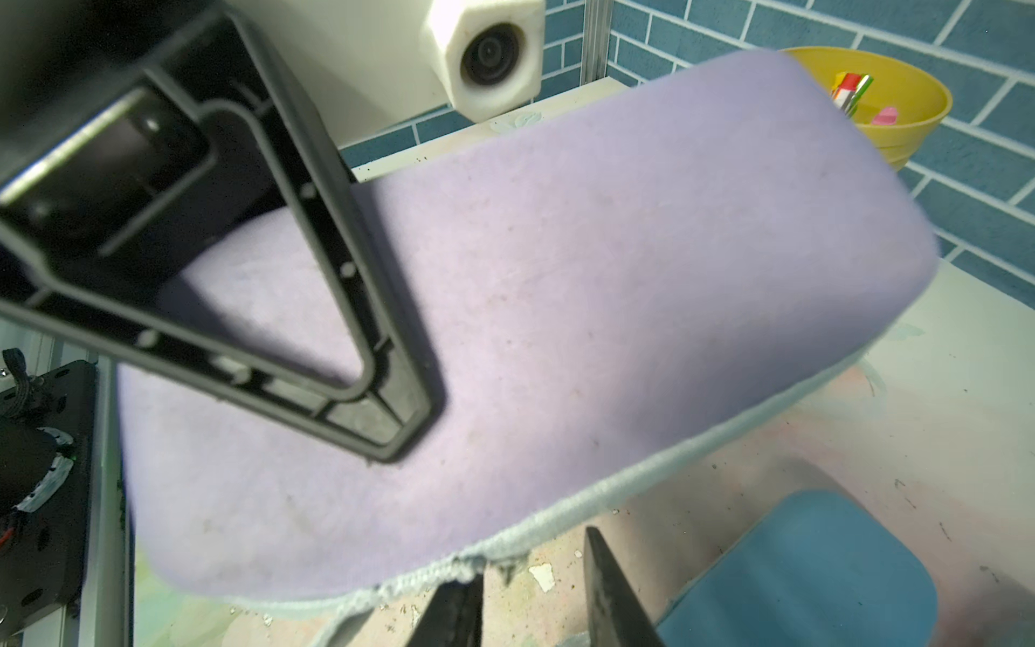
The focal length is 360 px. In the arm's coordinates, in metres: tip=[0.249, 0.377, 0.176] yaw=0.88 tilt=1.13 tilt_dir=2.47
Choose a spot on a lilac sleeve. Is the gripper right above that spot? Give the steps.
Lilac sleeve: at (615, 308)
Going straight down, the gripper lands at: (524, 542)
Gap right in the image ≈ 0.021 m
Gap up in the image ≈ 0.034 m
Image right, in the arm's axes = (cos(yaw), sin(yaw)) = (cos(0.88), sin(0.88)) = (0.637, 0.771)
Image up, in the arm's axes = (-sin(yaw), cos(yaw)) = (-0.771, 0.637)
Move = gap right · image right + gap up · image up = 0.021 · (0.637, 0.771) + 0.034 · (-0.771, 0.637) = (-0.013, 0.038) m
New position = tip + move = (0.249, 0.377) + (-0.013, 0.038) = (0.236, 0.415) m
Distance to move = √((-0.013)² + 0.038²) = 0.040 m
Lined up (within 0.02 m)? 0.040 ≥ 0.02, so no
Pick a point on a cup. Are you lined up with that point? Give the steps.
Cup: at (885, 106)
Going straight down, the gripper lands at: (524, 542)
Gap right in the image ≈ 0.264 m
Gap up in the image ≈ 0.274 m
Image right, in the arm's axes = (cos(yaw), sin(yaw)) = (cos(0.88), sin(0.88)) = (0.637, 0.771)
Image up, in the arm's axes = (-sin(yaw), cos(yaw)) = (-0.771, 0.637)
Move = gap right · image right + gap up · image up = 0.264 · (0.637, 0.771) + 0.274 · (-0.771, 0.637) = (-0.043, 0.378) m
New position = tip + move = (0.249, 0.377) + (-0.043, 0.378) = (0.206, 0.755) m
Distance to move = √((-0.043)² + 0.378²) = 0.380 m
Lined up (within 0.02 m)? 0.380 ≥ 0.02, so no
